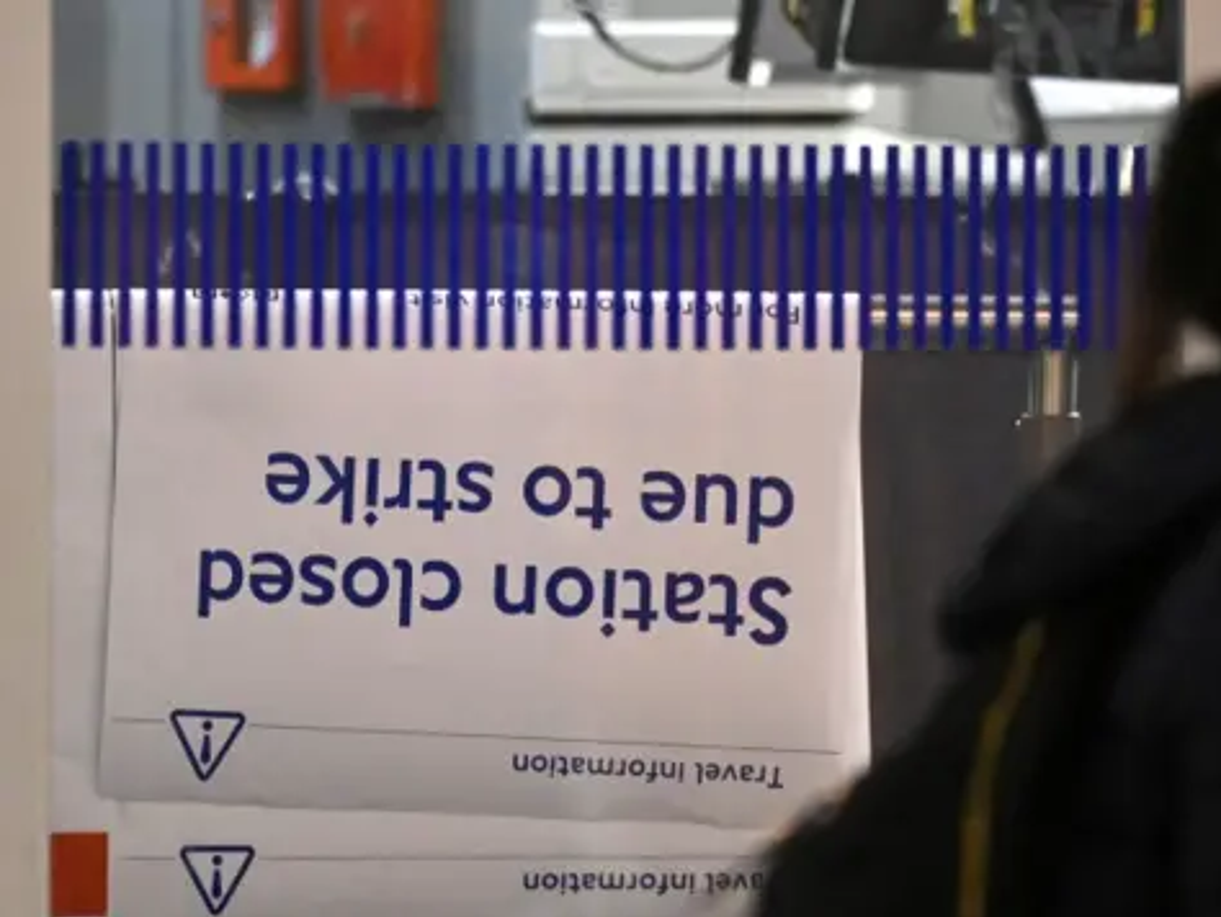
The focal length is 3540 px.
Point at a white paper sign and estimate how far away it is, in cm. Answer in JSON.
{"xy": [488, 580], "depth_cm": 212.9}
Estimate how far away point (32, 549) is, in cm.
206.0
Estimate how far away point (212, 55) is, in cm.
217.3
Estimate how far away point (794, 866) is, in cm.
149.7
